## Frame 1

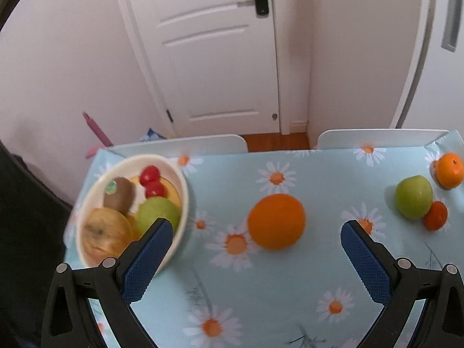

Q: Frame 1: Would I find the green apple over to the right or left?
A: right
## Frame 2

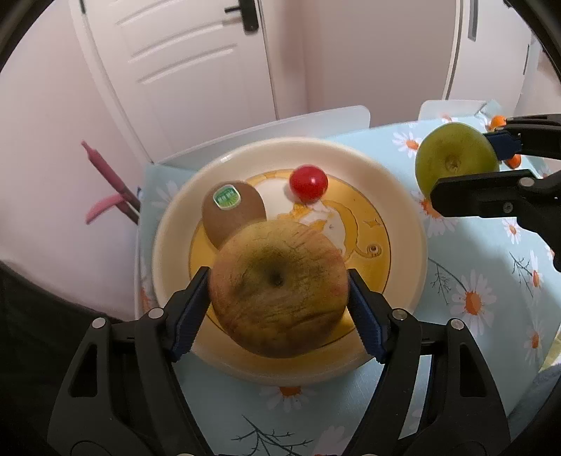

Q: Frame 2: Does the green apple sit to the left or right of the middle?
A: right
